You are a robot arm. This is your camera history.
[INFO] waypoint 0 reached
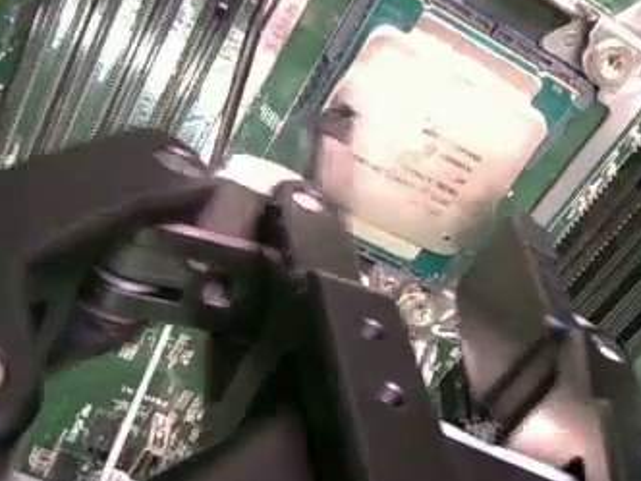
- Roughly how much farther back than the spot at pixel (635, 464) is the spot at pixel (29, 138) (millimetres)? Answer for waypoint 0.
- roughly 69 mm
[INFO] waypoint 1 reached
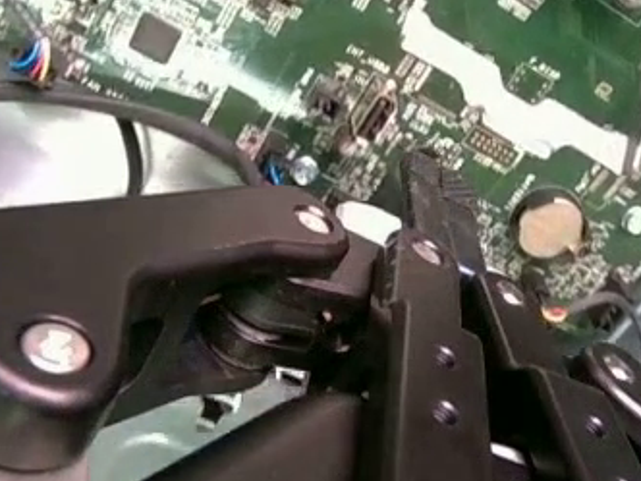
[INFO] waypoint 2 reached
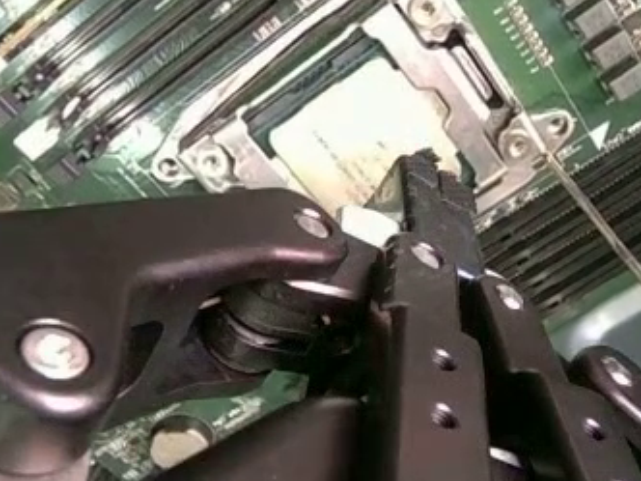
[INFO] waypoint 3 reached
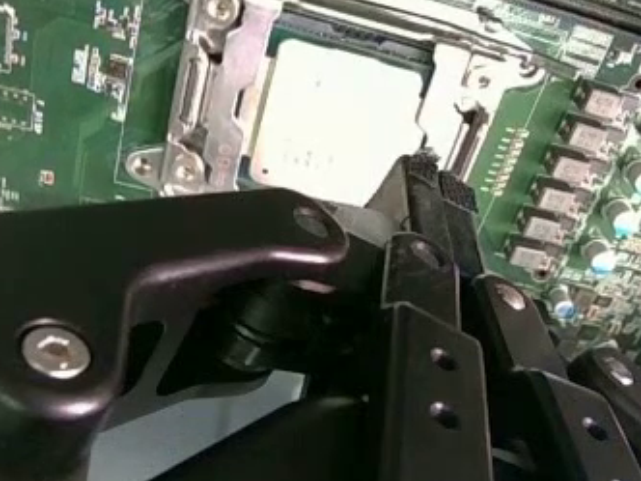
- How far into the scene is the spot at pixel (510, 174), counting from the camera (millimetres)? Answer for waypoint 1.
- roughly 220 mm
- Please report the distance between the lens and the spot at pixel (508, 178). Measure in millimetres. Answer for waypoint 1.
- roughly 221 mm
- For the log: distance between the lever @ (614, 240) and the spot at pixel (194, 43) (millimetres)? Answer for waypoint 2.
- roughly 131 mm
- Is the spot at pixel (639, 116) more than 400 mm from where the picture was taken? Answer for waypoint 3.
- no
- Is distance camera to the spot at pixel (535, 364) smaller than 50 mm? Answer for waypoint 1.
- no
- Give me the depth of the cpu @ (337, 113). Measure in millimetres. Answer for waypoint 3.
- roughly 201 mm
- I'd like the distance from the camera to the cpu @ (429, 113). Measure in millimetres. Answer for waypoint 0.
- roughly 150 mm
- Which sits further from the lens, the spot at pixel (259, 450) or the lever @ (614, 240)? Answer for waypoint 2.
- the lever @ (614, 240)
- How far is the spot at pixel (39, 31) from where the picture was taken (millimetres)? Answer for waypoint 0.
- roughly 148 mm
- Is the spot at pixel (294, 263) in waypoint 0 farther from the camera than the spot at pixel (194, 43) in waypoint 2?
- no
